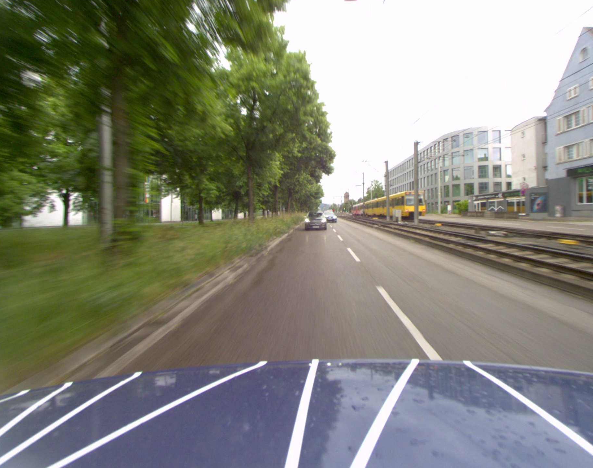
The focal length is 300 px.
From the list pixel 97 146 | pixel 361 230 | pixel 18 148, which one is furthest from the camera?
pixel 361 230

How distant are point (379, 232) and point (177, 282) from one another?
51.9 feet

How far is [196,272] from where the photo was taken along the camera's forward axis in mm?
6568

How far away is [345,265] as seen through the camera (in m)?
8.72

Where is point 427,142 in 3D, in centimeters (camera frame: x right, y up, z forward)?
(1121, 775, 2378)

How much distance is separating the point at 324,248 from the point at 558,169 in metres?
31.2

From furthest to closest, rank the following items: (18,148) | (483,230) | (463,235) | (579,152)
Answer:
(579,152) > (483,230) > (463,235) > (18,148)

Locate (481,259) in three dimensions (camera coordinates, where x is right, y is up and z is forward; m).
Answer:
(5.09, -0.70, 7.83)

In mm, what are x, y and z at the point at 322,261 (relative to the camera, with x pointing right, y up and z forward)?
(880, -863, 9487)

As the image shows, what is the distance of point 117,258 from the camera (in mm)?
5200

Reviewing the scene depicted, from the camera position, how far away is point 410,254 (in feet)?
33.5

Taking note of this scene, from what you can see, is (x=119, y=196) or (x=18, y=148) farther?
(x=18, y=148)

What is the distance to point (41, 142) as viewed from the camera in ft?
27.8

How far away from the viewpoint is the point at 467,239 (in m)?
12.9

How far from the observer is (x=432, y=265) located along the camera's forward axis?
321 inches

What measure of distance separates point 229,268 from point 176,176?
1398cm

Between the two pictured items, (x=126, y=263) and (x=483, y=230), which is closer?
(x=126, y=263)

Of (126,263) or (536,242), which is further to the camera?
(536,242)

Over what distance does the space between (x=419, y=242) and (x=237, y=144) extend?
9.46m

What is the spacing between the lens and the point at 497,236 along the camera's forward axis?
13.8m

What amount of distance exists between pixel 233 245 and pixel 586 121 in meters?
34.6

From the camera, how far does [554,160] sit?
28.7 m

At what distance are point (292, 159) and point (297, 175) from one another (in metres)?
4.66
